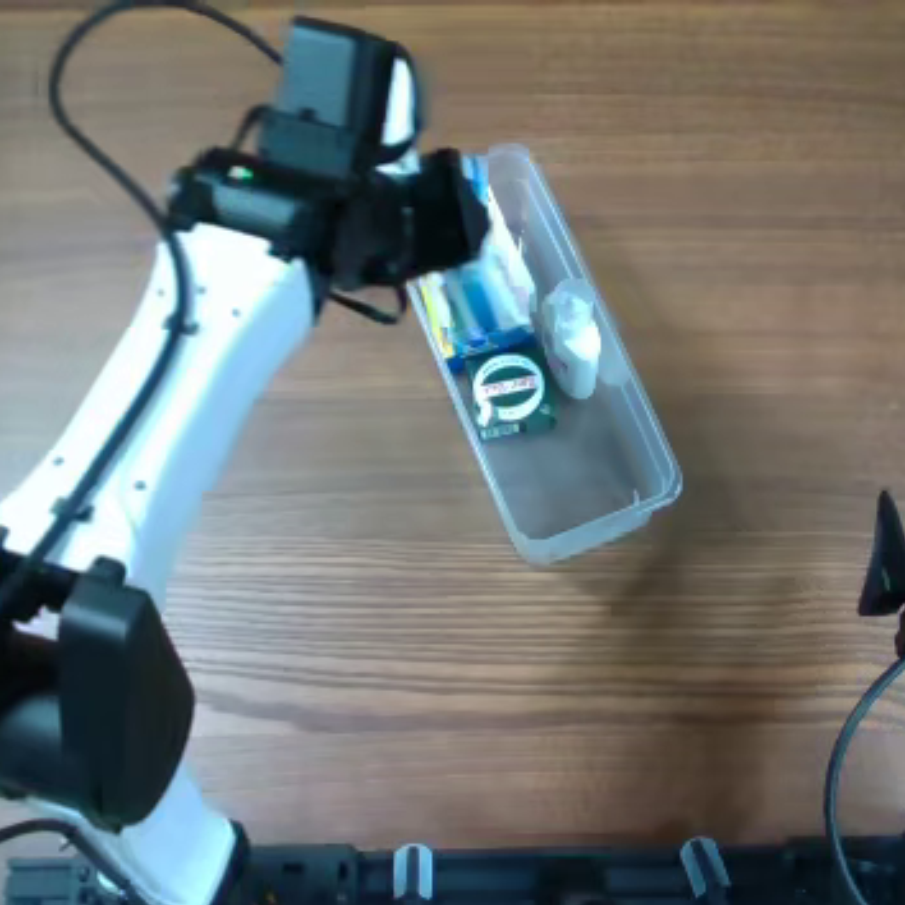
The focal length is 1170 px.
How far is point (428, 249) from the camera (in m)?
0.71
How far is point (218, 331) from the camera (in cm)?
50.0
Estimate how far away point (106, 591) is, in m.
0.43
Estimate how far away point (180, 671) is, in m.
0.48
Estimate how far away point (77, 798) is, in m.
0.46
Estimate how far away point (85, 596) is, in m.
0.42
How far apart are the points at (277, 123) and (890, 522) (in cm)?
43.2
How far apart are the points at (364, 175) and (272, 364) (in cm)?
16.0
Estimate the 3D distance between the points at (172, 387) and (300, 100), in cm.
18.7
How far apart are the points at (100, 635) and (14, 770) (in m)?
0.09
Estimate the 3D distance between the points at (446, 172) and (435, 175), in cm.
0.7
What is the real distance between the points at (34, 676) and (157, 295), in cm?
16.8
